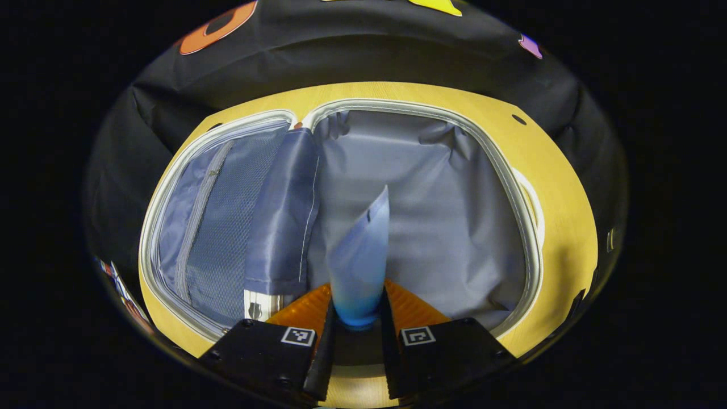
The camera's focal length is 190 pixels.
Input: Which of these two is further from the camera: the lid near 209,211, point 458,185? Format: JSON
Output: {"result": "point 458,185"}
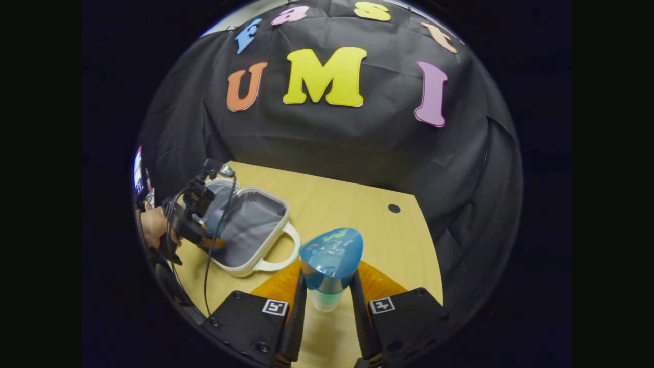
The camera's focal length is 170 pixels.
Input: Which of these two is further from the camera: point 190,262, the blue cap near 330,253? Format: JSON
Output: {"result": "point 190,262"}
